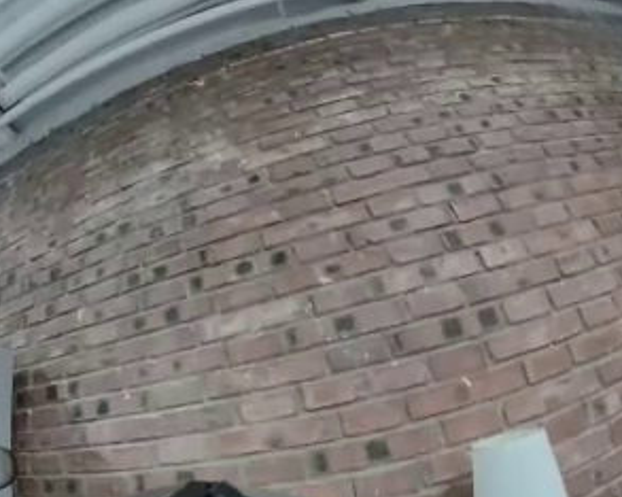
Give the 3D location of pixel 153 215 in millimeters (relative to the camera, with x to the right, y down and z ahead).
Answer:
(-404, -101, 786)

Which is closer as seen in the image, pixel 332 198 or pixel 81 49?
pixel 332 198

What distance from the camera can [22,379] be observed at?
561 millimetres

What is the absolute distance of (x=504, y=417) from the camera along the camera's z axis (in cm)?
52.2

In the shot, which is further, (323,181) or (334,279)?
(323,181)

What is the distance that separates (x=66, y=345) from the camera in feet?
1.997

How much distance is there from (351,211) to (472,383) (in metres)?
0.424

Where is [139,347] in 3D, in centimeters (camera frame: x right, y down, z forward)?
(-37.0, 20.8, 60.4)

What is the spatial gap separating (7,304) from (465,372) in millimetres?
1211

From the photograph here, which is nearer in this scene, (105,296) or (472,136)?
(105,296)

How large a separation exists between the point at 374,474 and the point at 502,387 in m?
0.282

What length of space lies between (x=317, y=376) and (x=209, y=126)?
2.566ft

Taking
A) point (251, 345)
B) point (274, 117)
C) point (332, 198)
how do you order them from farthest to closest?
point (274, 117) → point (332, 198) → point (251, 345)

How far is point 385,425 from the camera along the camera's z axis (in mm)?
521

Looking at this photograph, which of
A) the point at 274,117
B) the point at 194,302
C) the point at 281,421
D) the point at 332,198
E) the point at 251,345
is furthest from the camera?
the point at 274,117

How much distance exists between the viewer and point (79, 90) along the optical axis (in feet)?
3.787

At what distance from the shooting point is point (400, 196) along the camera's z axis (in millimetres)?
764

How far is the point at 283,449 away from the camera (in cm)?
50.1

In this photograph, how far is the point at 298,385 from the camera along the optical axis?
561 mm

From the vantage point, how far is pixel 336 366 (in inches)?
22.77

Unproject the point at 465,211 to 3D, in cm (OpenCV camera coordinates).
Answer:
(34.4, -8.9, 73.9)

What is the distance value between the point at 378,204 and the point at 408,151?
186 mm

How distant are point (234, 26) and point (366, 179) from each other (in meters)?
0.980
